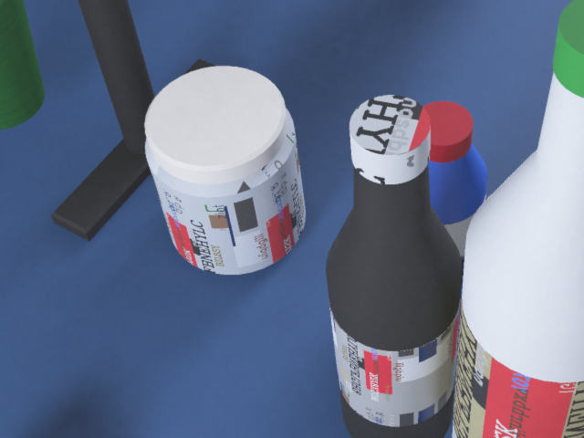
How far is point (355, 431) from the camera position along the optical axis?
1.802 ft

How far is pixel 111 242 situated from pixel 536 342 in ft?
1.116

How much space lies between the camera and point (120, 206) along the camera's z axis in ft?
2.205

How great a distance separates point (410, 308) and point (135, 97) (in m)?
0.276

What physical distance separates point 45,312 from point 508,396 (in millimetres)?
312

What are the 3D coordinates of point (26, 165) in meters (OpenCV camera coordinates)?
(-0.179, -0.036, 0.704)

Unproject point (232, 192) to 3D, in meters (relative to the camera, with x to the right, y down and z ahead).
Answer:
(-0.032, -0.014, 0.567)

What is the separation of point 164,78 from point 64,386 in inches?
9.69

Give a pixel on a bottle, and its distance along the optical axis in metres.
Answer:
(394, 282), 0.431 metres

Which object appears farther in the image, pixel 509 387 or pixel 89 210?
pixel 89 210

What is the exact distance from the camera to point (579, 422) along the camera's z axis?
436 millimetres

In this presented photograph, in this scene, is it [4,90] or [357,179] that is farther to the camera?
[4,90]

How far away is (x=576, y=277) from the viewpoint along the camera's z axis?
1.200ft

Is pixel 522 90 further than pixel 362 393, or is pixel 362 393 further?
pixel 522 90

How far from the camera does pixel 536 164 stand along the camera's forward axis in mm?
361

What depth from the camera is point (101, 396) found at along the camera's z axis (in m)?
0.592

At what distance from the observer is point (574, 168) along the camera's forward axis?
34.0 cm

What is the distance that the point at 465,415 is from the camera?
480 millimetres
